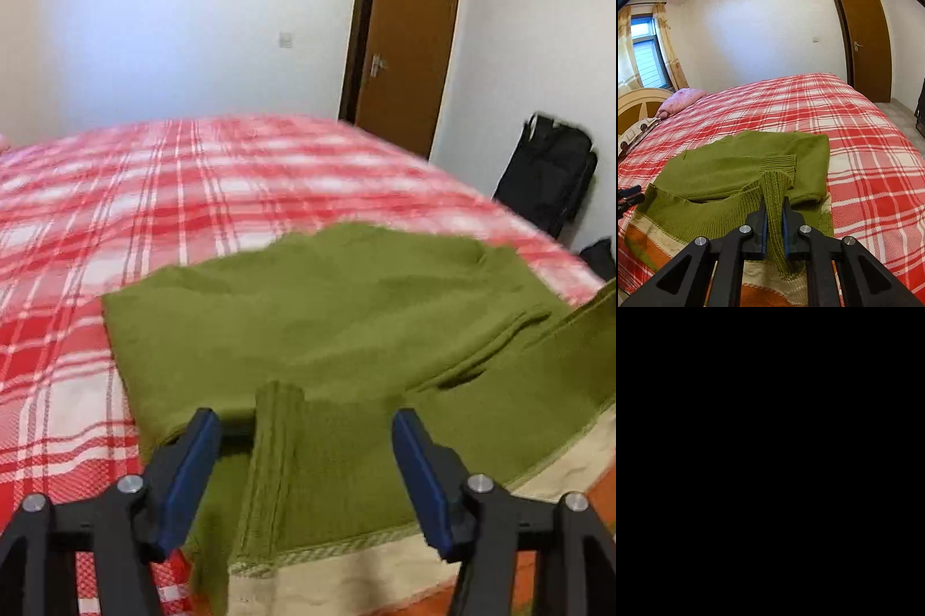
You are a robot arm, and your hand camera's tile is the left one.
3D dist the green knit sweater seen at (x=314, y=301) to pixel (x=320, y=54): 2320 millimeters
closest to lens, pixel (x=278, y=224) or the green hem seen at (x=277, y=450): The green hem seen at (x=277, y=450)
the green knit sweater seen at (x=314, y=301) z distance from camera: 272 millimeters
